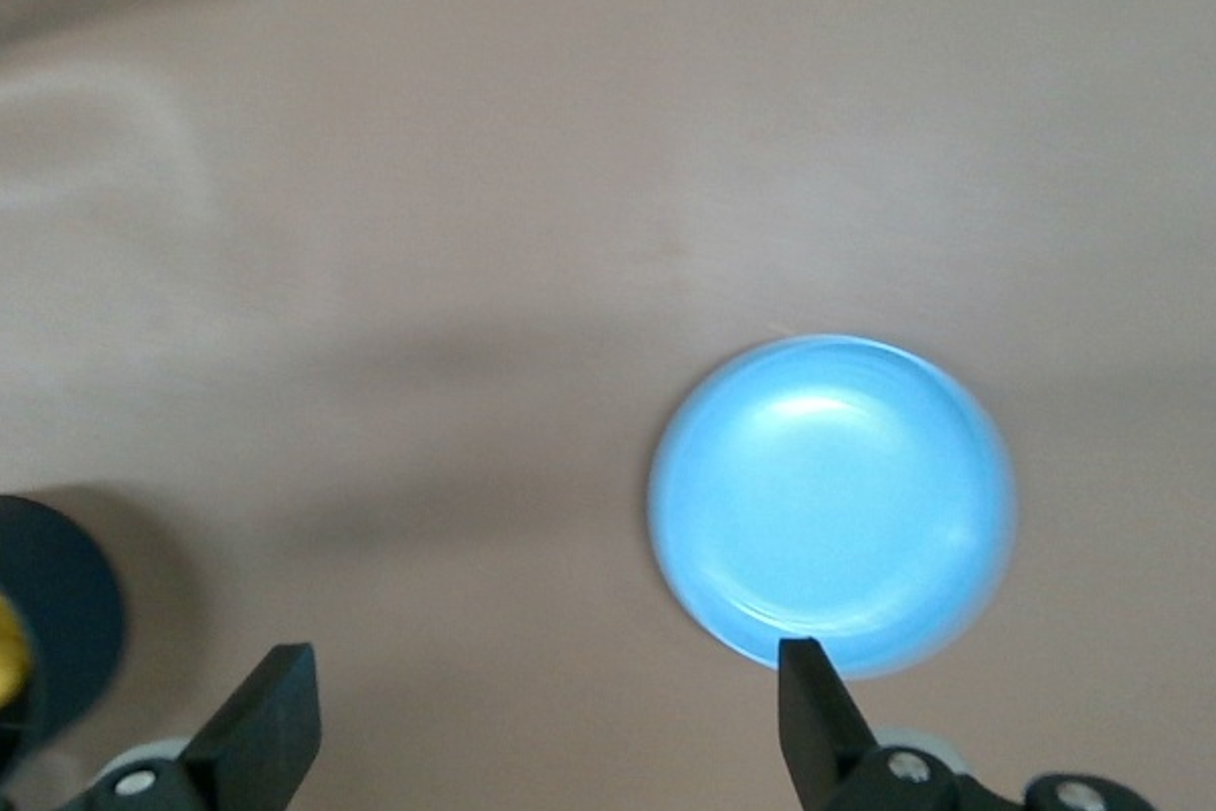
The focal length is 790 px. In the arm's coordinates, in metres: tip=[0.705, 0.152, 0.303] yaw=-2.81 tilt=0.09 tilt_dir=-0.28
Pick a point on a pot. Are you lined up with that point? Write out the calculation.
Pot: at (59, 609)
Where the gripper would land: (614, 433)
Gap right in the image ≈ -0.310 m
Gap up in the image ≈ -0.088 m
Image right, in the arm's axes = (cos(yaw), sin(yaw)) = (cos(-2.81), sin(-2.81)) = (-0.946, -0.326)
Image up, in the arm's axes = (-sin(yaw), cos(yaw)) = (0.326, -0.946)
Move = gap right * image right + gap up * image up = -0.310 * (-0.946, -0.326) + (-0.088) * (0.326, -0.946) = (0.265, 0.184) m
Target = tip + move = (0.705, 0.152) + (0.265, 0.184) = (0.970, 0.336) m
Distance to move = sqrt(0.265^2 + 0.184^2) = 0.323 m
Lined up (within 0.02 m)? 0.323 >= 0.02, so no
